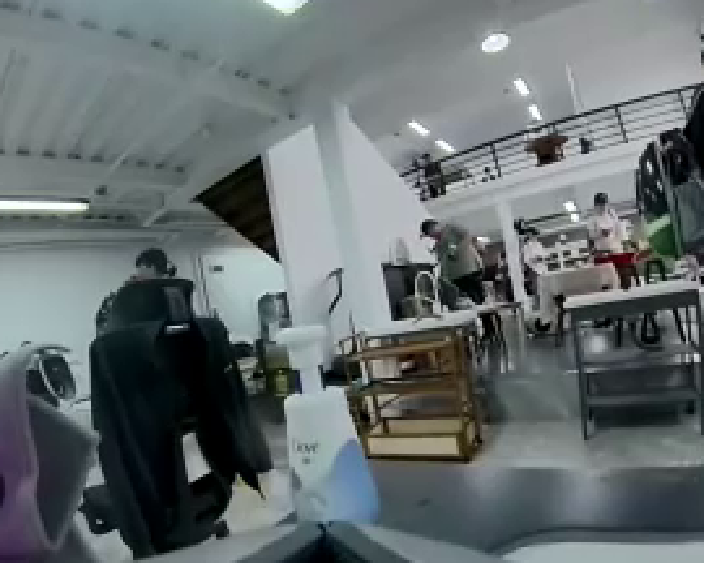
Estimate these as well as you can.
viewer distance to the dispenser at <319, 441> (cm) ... 24
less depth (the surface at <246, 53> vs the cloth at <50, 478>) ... cloth at <50, 478>
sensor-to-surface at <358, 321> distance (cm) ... 300
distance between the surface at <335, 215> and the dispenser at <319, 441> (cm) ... 291
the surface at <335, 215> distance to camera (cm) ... 308
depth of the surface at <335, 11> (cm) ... 244
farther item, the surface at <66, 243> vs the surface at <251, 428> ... surface at <66, 243>
